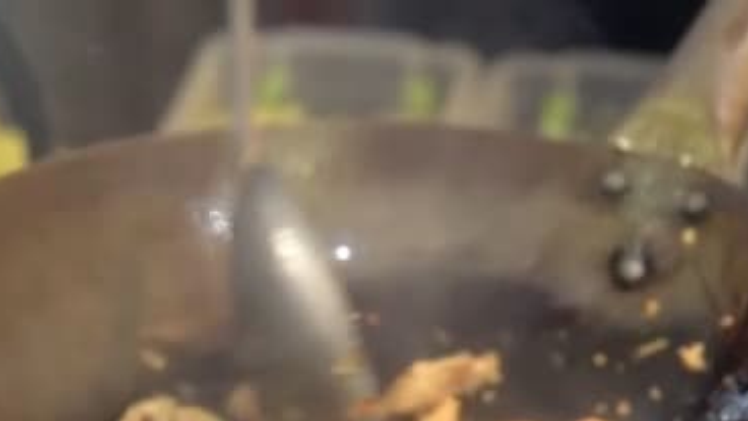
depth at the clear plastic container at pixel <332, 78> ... 98.1 centimeters
